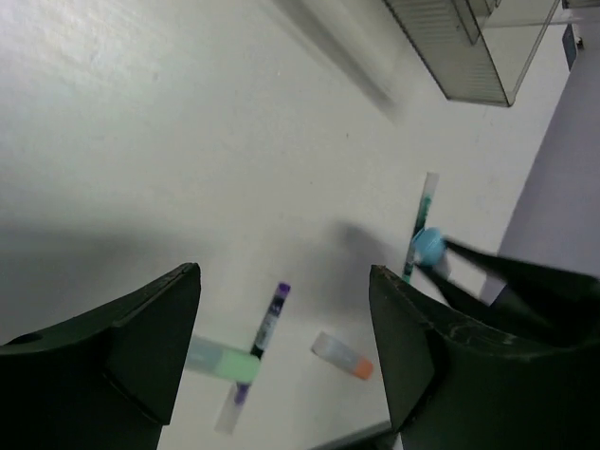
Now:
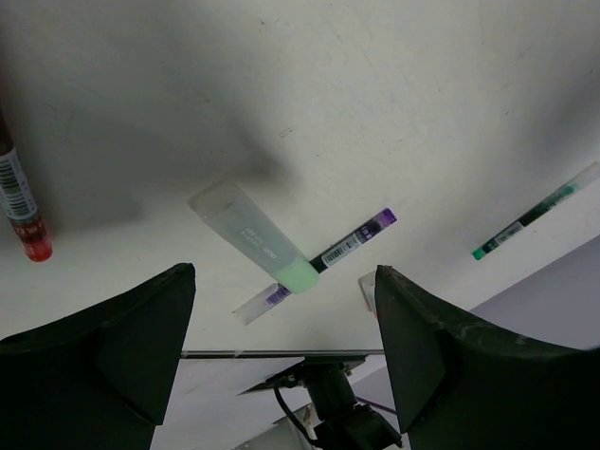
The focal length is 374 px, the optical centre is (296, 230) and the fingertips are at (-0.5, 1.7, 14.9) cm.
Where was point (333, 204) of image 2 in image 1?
[230, 300]
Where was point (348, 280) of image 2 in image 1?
[300, 354]
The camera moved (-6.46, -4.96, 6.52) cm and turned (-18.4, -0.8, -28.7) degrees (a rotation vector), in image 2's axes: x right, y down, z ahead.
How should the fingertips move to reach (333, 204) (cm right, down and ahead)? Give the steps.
Match in image 1: (230, 300)
Lens distortion: small
Corrected for the turn = (230, 300) rotated by (18.4, 0.8, 28.7) degrees = (239, 144)
Disparity in x = 239 - 333 = -94 px
Pixels from centre = 239 - 296 = -57 px
Depth = (focal length * move right - pixels from centre * move ahead) / disparity = (374 * (-6.46) - (-57) * 6.52) / (-94) = (-2416.04 - (-371.64)) / (-94) = -2044.4 / (-94) = 21.7 cm
Right of the camera = (x - centre x) * depth / focal length = (333 - 296) * 21.7 / 374 = 2.1 cm
Down from the camera = (y - centre y) * depth / focal length = (204 - 230) * 21.7 / 374 = -1.5 cm
From the fingertips = (right, down, depth) - fingertips = (2.1, -1.5, 21.7) - (-0.5, 1.7, 14.9) = (2.6, -3.2, 6.8) cm
Between the fingers? no
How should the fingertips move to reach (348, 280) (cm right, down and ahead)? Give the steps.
Match in image 1: (300, 354)
Lens distortion: small
Corrected for the turn = (300, 354) rotated by (18.4, 0.8, 28.7) degrees = (276, 223)
Disparity in x = 276 - 348 = -72 px
Pixels from centre = 276 - 296 = -20 px
Depth = (focal length * move right - pixels from centre * move ahead) / disparity = (374 * (-6.46) - (-20) * 6.52) / (-72) = (-2416.04 - (-130.4)) / (-72) = -2285.64 / (-72) = 31.7 cm
Right of the camera = (x - centre x) * depth / focal length = (348 - 296) * 31.7 / 374 = 4.4 cm
Down from the camera = (y - centre y) * depth / focal length = (280 - 230) * 31.7 / 374 = 4.2 cm
From the fingertips = (right, down, depth) - fingertips = (4.4, 4.2, 31.7) - (-0.5, 1.7, 14.9) = (4.9, 2.5, 16.8) cm
Between the fingers? no
